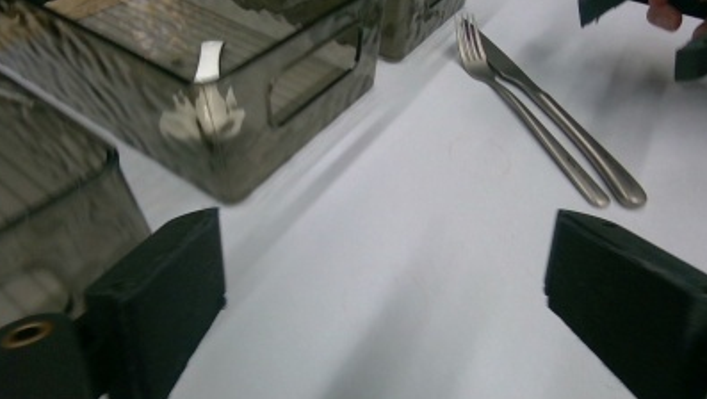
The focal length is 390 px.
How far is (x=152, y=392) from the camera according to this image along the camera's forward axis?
66 mm

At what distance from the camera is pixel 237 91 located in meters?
0.162

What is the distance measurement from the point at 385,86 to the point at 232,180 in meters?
0.147

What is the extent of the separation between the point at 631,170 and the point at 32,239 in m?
0.310

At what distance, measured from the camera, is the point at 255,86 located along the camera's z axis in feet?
0.556

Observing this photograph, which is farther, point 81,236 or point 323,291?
point 323,291

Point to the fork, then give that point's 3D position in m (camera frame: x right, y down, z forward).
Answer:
(529, 118), at (0.124, -0.057, 0.272)

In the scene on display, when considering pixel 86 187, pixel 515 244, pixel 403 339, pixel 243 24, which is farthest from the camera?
pixel 243 24

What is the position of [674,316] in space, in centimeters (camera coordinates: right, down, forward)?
(5.2, 1.9, 6.3)

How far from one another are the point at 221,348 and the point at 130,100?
12.5 centimetres

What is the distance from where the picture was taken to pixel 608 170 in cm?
24.5

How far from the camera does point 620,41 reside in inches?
14.31

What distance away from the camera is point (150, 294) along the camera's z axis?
0.214 ft

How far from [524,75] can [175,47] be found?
27.5 cm

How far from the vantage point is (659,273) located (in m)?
0.066

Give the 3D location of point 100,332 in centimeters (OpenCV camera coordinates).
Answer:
(-4.1, 2.1, 6.1)

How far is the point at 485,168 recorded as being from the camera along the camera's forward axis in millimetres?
242

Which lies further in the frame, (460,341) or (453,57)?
(453,57)
